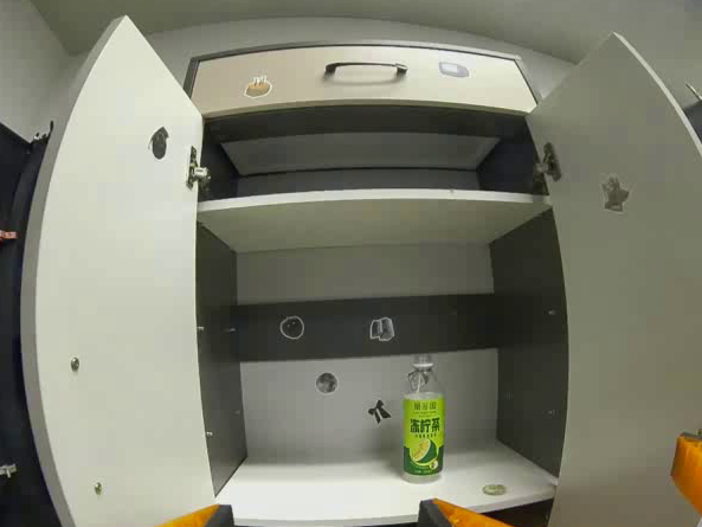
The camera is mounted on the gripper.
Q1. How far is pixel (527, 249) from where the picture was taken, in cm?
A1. ~60 cm

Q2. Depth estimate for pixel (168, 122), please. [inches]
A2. ~14 in

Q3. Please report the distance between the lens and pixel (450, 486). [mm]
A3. ~468 mm

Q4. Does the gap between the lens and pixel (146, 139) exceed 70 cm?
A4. no

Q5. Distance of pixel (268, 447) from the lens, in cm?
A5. ~64 cm

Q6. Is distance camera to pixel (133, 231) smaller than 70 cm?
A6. yes

